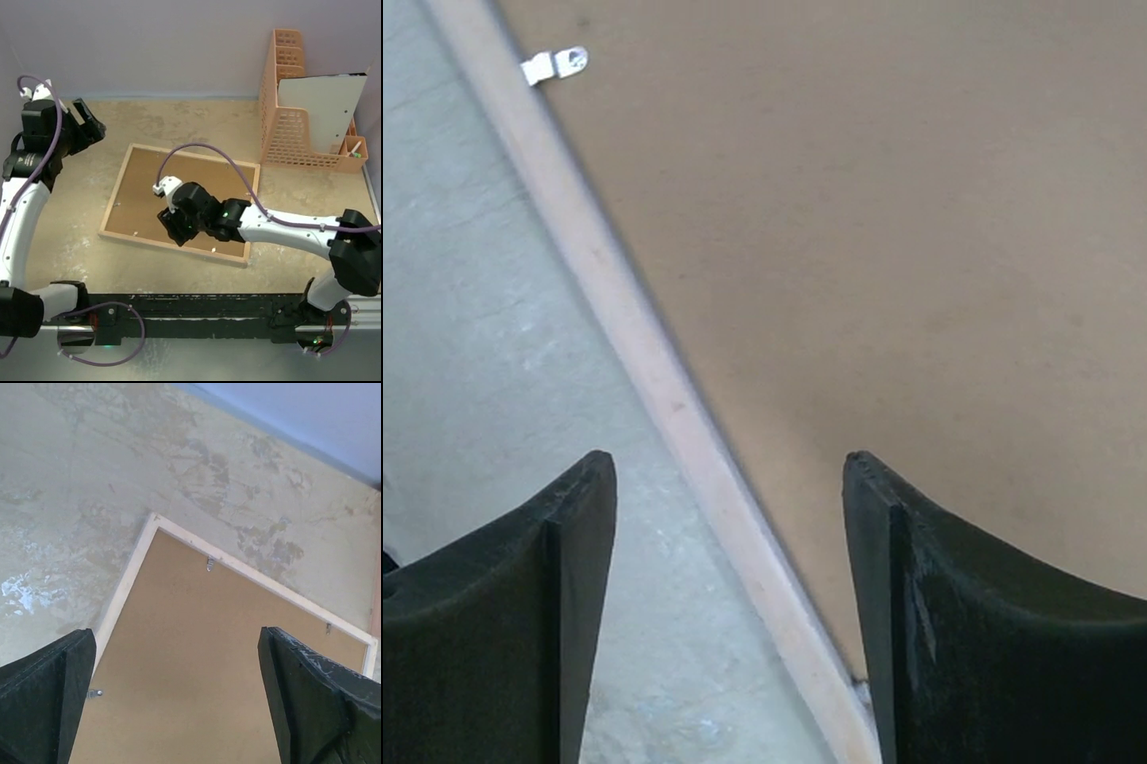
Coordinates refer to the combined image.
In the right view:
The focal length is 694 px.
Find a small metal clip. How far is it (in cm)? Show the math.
Pixel: (555, 65)
Edge pixels: (523, 72), (586, 56)
Size in pixels = sqrt((586 - 523)**2 + (72 - 56)**2) = 65 px
Physical size ~ 2.2 cm
Depth = focal length * physical size / size in pixels = 694 * 2.2 / 65 = 23.5 cm
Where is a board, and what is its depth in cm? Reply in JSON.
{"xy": [1006, 239], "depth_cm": 22.1}
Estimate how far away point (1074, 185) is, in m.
0.217
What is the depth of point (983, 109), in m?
0.216
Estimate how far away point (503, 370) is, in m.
0.245
